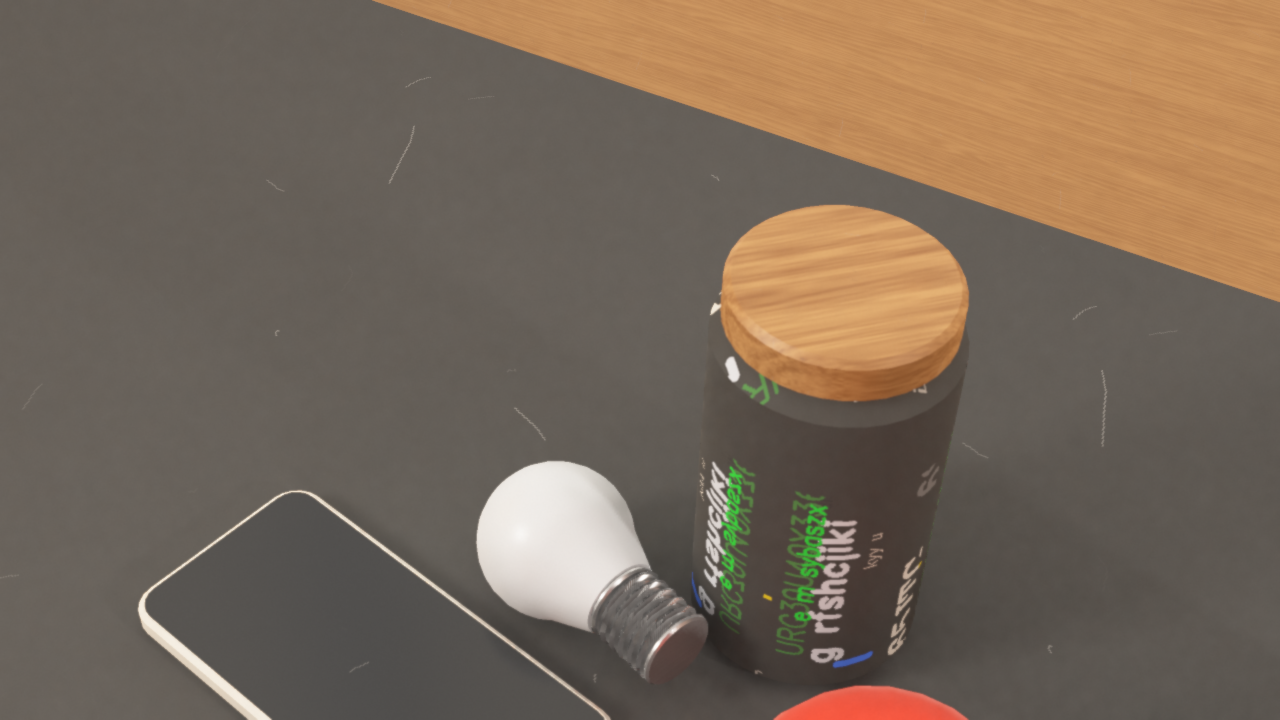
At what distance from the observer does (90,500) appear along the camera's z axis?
1.995ft

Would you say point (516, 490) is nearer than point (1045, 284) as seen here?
Yes

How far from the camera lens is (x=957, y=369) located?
1.609 ft

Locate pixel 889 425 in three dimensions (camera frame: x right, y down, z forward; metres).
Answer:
(0.065, 0.017, 0.478)

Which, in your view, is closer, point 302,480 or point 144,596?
point 144,596

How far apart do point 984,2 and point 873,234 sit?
6.223ft

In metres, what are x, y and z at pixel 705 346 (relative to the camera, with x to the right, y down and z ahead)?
(0.024, -0.005, 0.668)

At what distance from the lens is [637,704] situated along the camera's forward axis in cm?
55.6

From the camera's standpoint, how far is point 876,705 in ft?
1.542

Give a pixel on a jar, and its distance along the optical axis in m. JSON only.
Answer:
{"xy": [825, 439], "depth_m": 0.480}

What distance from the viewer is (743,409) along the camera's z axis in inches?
19.24

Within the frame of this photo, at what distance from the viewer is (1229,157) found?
2.099 metres

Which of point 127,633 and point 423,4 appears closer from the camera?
point 127,633

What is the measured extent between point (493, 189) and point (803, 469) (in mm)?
278

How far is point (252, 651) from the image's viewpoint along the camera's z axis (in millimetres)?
556

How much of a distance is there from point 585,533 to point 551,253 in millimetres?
182

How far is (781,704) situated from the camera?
1.827 feet

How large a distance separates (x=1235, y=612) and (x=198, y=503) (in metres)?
0.339
